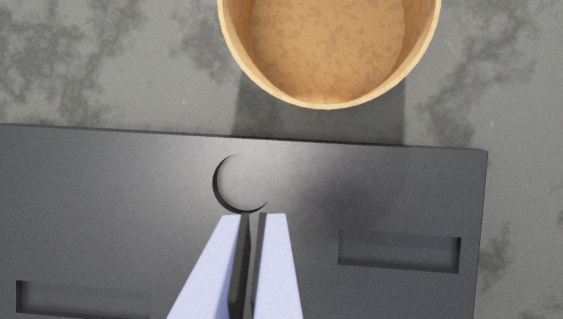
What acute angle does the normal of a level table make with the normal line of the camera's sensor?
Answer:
7 degrees
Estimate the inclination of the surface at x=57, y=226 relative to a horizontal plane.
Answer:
0 degrees
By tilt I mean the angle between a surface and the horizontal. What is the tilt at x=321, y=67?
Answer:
0 degrees
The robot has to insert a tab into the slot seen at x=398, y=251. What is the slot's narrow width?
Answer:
0.015 meters
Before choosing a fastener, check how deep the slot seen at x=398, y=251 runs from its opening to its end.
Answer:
0.005 meters
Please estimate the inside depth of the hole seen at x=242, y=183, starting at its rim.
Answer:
0.009 meters
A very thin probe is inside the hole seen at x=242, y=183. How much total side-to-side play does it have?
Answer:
0.026 meters
